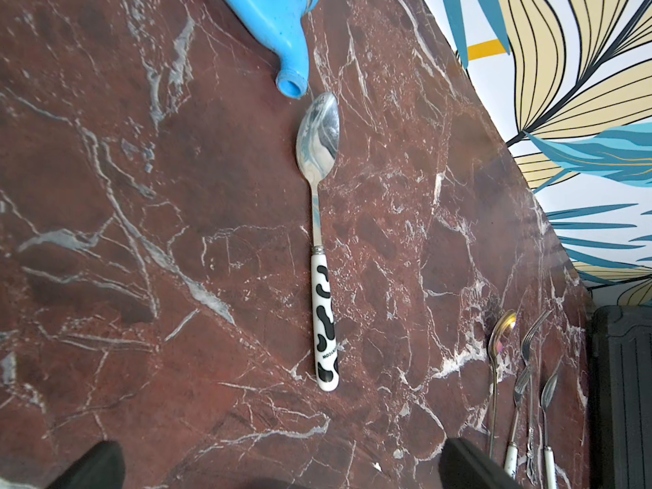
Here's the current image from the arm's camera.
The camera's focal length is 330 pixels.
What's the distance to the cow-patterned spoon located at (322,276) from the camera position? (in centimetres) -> 22.1 centimetres from the camera.
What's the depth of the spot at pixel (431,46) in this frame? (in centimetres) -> It's 38.1 centimetres away.
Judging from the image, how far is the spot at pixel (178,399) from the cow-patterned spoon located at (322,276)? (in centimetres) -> I get 10.9 centimetres.
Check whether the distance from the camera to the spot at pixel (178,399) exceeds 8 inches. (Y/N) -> N.
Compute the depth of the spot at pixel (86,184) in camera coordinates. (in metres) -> The spot at pixel (86,184) sits about 0.139 metres away.
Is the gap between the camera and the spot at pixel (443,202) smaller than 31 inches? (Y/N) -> Y.
